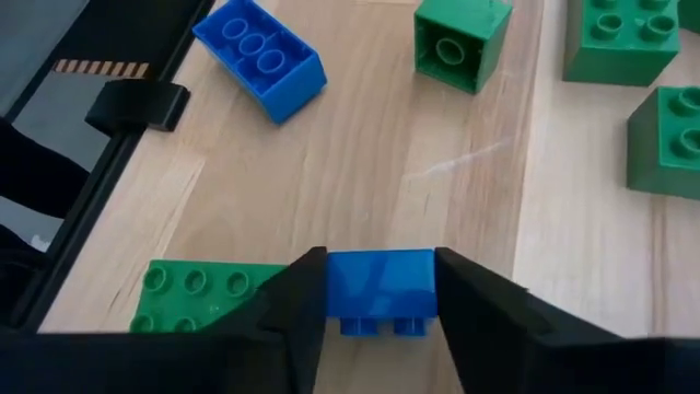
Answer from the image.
If the green block located at (x=202, y=294) were pushed directly away from the centre of the photo, which way would it move in the image, left or right? left
Switching sharp focus from the longer blue block located at (x=260, y=57) to the small blue block located at (x=381, y=287), should the focus distance move nearer or farther? nearer
Seen from the wrist camera, if the arm fetches the green block located at (x=202, y=294) and brings it back to the gripper's starting point, is the trip out a move to the left? yes
In a nearest-first ordering of the longer blue block located at (x=260, y=57) and the small blue block located at (x=381, y=287) by distance from the camera, would placing the small blue block located at (x=381, y=287) first be wrong or correct? correct
To widen the gap between the longer blue block located at (x=260, y=57) and the small blue block located at (x=381, y=287) by moving only the small blue block located at (x=381, y=287), should it be shoved left or right in the image? right
The arm sets a ruler down so it separates the small blue block located at (x=381, y=287) from the longer blue block located at (x=260, y=57). Which side of the ruler is the longer blue block located at (x=260, y=57) on in the image, right or left? left
